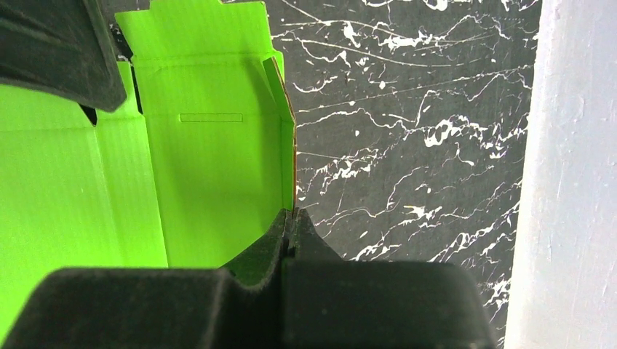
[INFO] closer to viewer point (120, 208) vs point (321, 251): Point (321, 251).
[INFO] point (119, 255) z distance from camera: 17.9 centimetres.
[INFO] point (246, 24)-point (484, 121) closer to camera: Point (246, 24).
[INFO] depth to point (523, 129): 41.7 centimetres.
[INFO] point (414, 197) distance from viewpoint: 33.8 centimetres.
